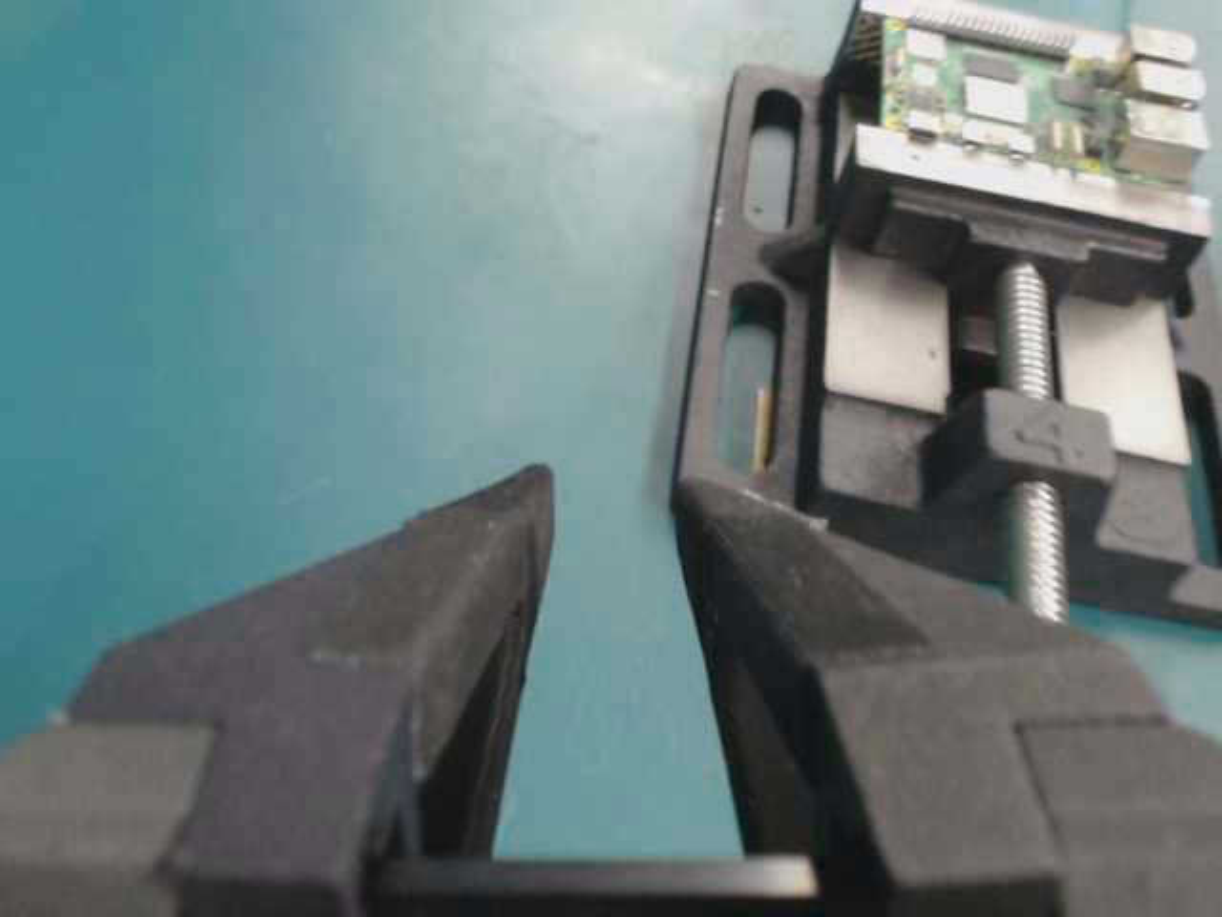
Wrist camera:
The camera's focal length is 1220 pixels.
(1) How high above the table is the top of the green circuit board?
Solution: approximately 60 mm
